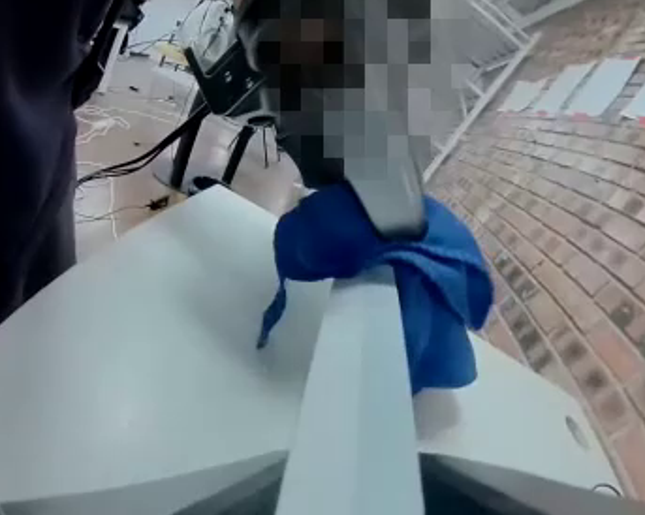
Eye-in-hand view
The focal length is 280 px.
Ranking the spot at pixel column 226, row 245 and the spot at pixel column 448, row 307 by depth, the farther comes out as the spot at pixel column 226, row 245.
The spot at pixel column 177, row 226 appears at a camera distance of 19.0 cm.
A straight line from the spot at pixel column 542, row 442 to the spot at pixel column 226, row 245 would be 33.5 cm long.
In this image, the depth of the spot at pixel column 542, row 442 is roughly 18.7 cm.
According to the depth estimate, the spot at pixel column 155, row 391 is 9.8 cm from the camera.
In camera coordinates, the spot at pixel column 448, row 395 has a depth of 18.4 cm.
